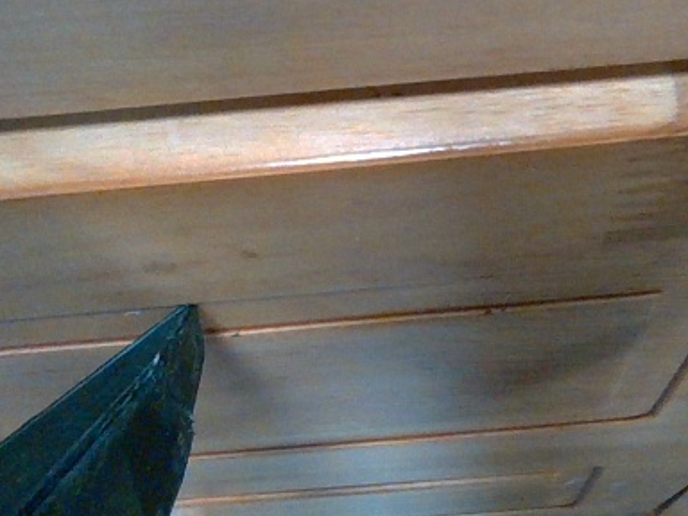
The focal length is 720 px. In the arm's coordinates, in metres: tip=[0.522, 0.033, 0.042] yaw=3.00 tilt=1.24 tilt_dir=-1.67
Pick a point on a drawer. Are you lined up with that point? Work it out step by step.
Drawer: at (439, 350)
Where the gripper would land if lowered straight down: (477, 319)
Gap right in the image ≈ -0.006 m
Gap up in the image ≈ 0.002 m
Image right, in the arm's axes = (cos(yaw), sin(yaw)) = (cos(3.00), sin(3.00)) = (-0.990, 0.141)
Image up, in the arm's axes = (-sin(yaw), cos(yaw)) = (-0.141, -0.990)
Move = gap right · image right + gap up · image up = -0.006 · (-0.990, 0.141) + 0.002 · (-0.141, -0.990) = (0.006, -0.003) m
Goal = tip + move = (0.522, 0.033) + (0.006, -0.003) = (0.528, 0.030) m
Length of the move = √(0.006² + (-0.003)²) = 0.007 m
Lined up (within 0.02 m)? 0.007 < 0.02, so yes
